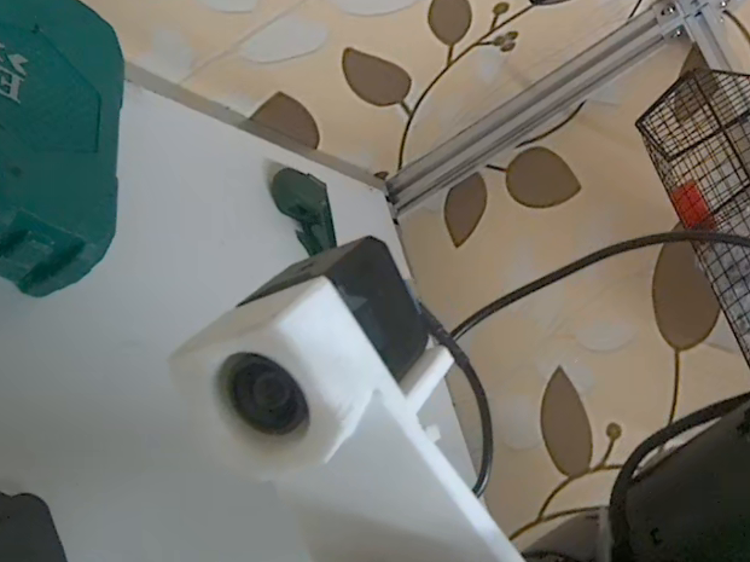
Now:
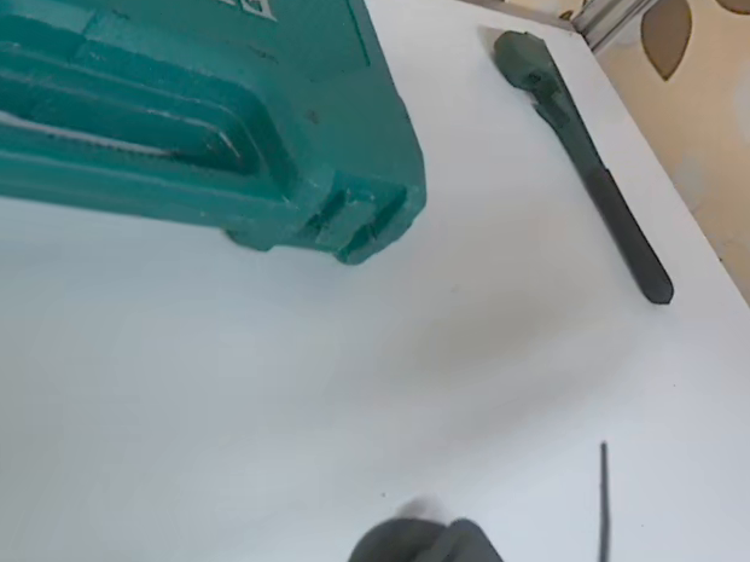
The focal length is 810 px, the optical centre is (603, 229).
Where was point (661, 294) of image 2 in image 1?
hidden
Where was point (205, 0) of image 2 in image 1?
out of view
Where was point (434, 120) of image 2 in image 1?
[178, 217]
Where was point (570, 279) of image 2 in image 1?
hidden
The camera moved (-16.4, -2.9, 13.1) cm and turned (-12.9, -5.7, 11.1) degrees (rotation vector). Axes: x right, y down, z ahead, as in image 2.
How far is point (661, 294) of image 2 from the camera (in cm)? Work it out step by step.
Same point in image 1: hidden, so can't triangulate
Estimated depth: about 58.6 cm
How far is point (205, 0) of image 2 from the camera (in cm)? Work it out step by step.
Same point in image 1: out of view, so can't triangulate
Estimated depth: about 30.7 cm
